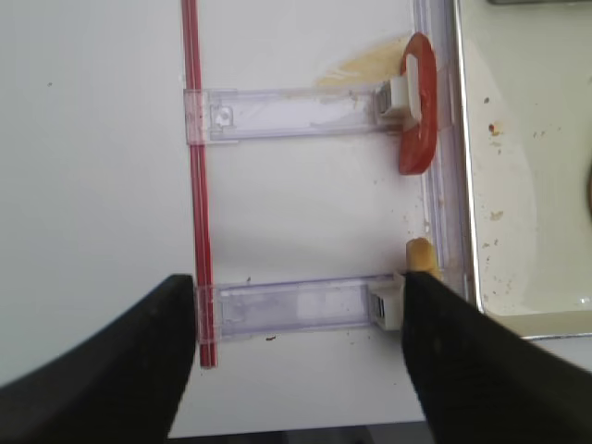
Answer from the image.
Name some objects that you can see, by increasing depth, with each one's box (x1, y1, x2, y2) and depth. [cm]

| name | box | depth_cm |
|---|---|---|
| yellow cylindrical piece | [406, 238, 441, 279] | 25.0 |
| red curved handle | [399, 32, 438, 175] | 28.1 |
| white plastic clip | [376, 54, 422, 130] | 28.2 |
| white plastic clip | [368, 274, 404, 331] | 28.3 |
| red strip | [181, 0, 217, 368] | 31.9 |
| clear plastic strip | [198, 276, 393, 344] | 32.1 |
| clear plastic strip | [185, 84, 402, 144] | 32.3 |
| beige tray | [456, 0, 592, 337] | 32.9 |

